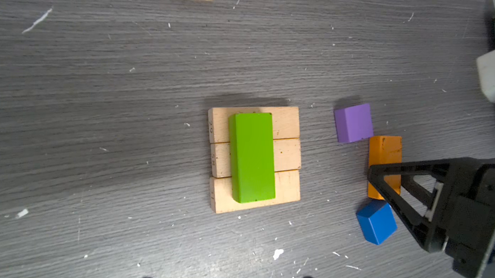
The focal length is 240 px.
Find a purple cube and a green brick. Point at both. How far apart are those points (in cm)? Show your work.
Purple cube: at (352, 119), depth ≈ 21.2 cm
Green brick: at (252, 166), depth ≈ 17.1 cm
Offset across the image ≈ 10.1 cm
Depth offset = 21.2 - 17.1 = 4.1 cm
Total distance = √(offset across the image² + depth offset²) = √(10.1² + 4.1²) = 10.9 cm
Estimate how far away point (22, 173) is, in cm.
15.3
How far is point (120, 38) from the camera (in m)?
0.168
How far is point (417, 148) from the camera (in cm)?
26.3
